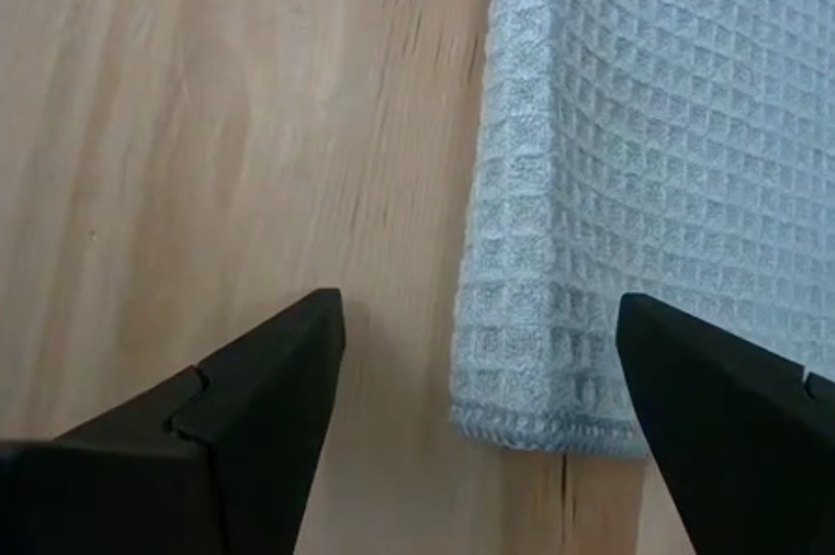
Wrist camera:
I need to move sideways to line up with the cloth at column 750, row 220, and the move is 6.3 cm right.
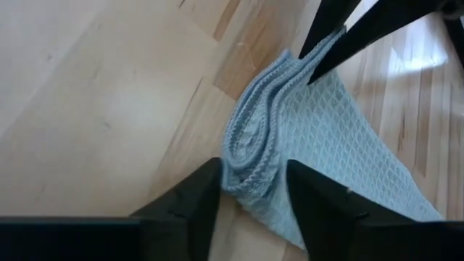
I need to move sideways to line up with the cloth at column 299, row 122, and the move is 2.6 cm right.
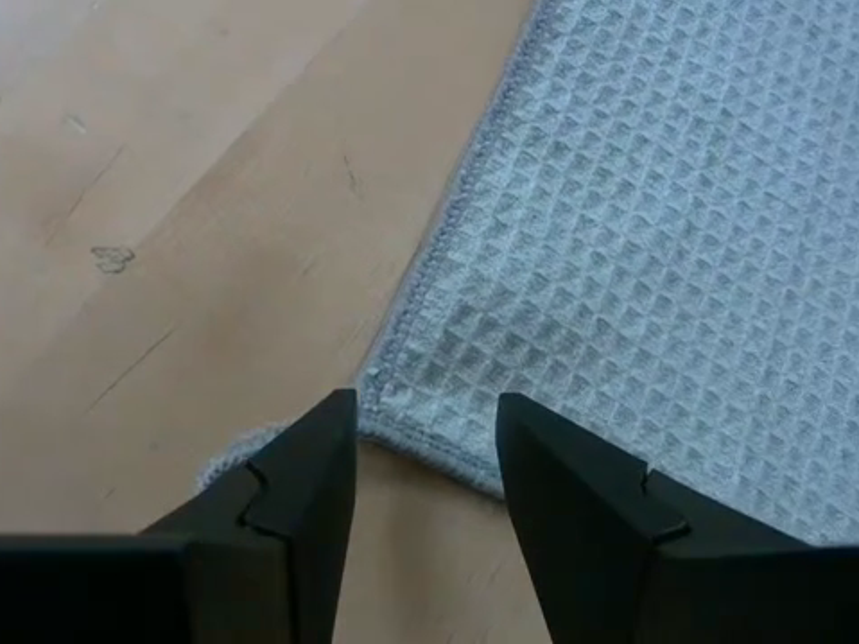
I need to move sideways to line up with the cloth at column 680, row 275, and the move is 7.1 cm right.
